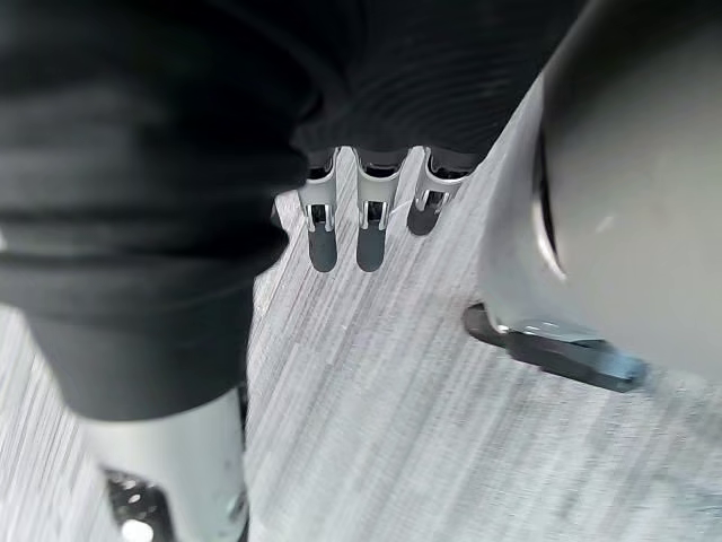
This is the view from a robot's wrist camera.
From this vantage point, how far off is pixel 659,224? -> 8.6 cm
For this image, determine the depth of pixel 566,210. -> 11.5 cm
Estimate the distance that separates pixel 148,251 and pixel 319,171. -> 9.5 cm
